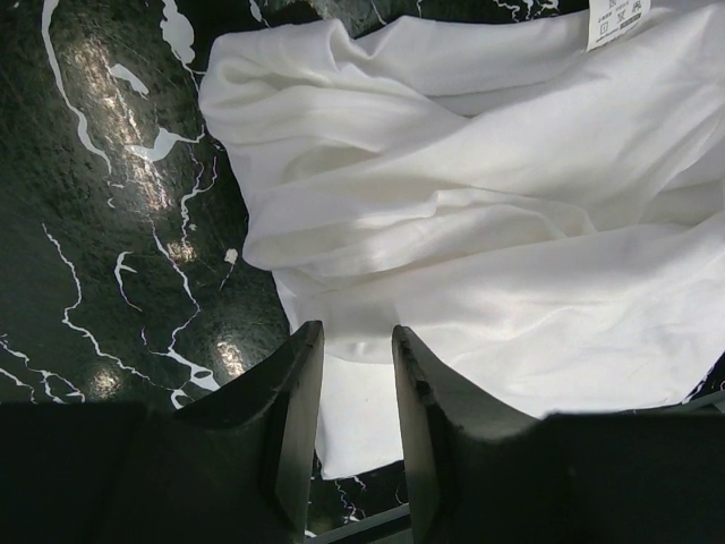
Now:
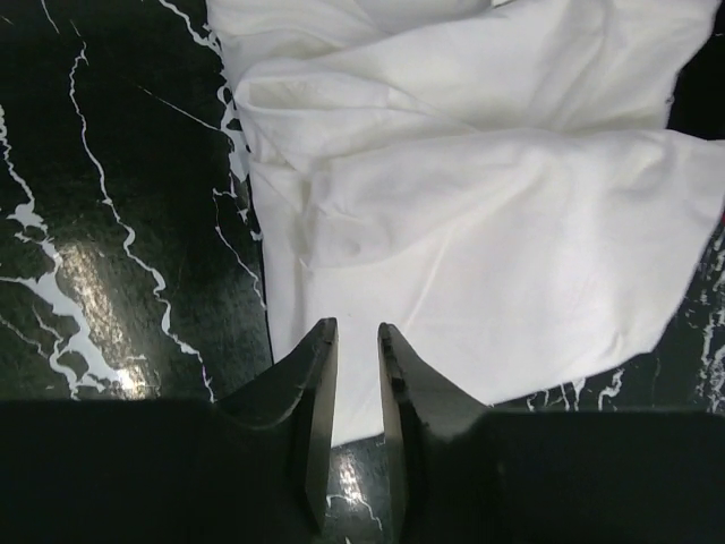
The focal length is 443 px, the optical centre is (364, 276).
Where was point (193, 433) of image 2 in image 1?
on the gripper
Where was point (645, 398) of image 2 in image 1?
out of view
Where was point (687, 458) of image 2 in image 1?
on the gripper
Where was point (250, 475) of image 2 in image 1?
on the gripper
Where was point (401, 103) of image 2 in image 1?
moved
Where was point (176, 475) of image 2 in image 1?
on the gripper
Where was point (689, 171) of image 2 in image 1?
out of view
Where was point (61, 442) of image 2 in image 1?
on the gripper
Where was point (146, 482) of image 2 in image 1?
on the gripper
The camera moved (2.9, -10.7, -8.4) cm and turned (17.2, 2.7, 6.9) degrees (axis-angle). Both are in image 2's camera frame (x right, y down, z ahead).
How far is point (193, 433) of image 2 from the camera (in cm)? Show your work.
In image 1: it moves with the camera, so can't triangulate
Estimated depth ≈ 3.6 cm
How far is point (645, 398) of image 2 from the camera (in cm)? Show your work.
In image 1: out of view, so can't triangulate
Estimated depth ≈ 36.4 cm
